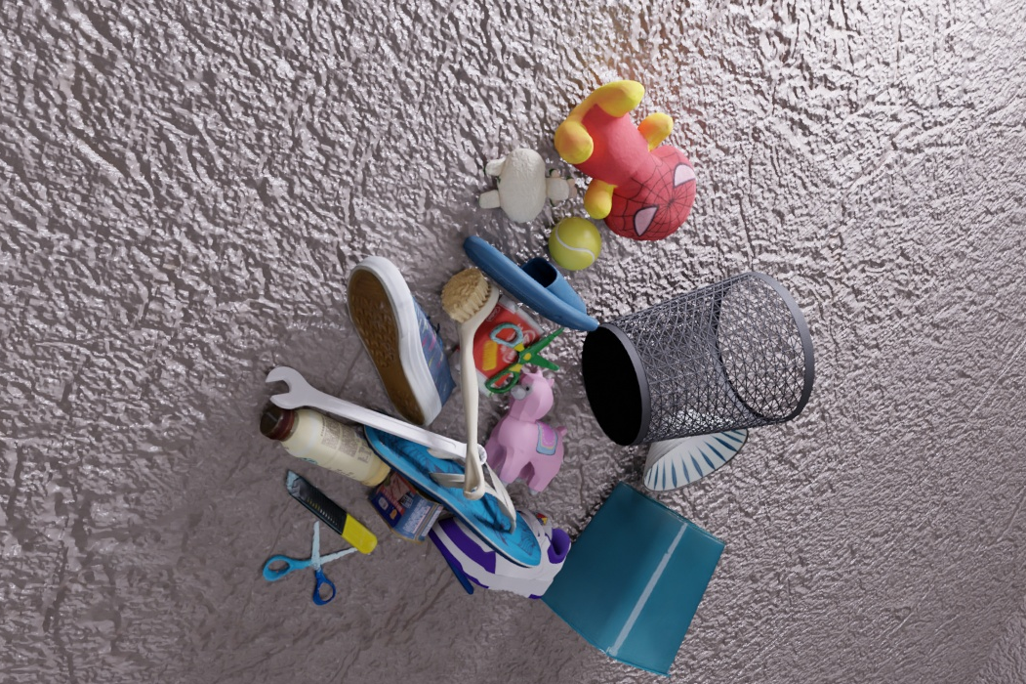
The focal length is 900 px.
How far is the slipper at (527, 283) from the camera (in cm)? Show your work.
Opposite edges: (469, 236), (593, 331)
Real size across the view: about 18.8 cm
Apparent size = sqrt((593 - 469)^2 + (331 - 236)^2) = 156 px
Depth = focal length * real size / apparent size = 900 * 18.8 / 156 = 108.5 cm
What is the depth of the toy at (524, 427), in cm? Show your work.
Opposite edges: (535, 372), (535, 493)
Real size across the view: about 16.2 cm
Apparent size = 493 - 372 = 121 px
Depth = focal length * real size / apparent size = 900 * 16.2 / 121 = 120.5 cm
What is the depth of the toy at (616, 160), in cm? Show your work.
Opposite edges: (594, 89), (667, 237)
Real size across the view: about 19.8 cm
Apparent size = sqrt((667 - 594)^2 + (237 - 89)^2) = 165 px
Depth = focal length * real size / apparent size = 900 * 19.8 / 165 = 108.0 cm
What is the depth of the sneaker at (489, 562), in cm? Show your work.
Opposite edges: (430, 540), (571, 540)
Real size across the view: about 19.1 cm
Apparent size = 571 - 430 = 141 px
Depth = focal length * real size / apparent size = 900 * 19.1 / 141 = 121.9 cm
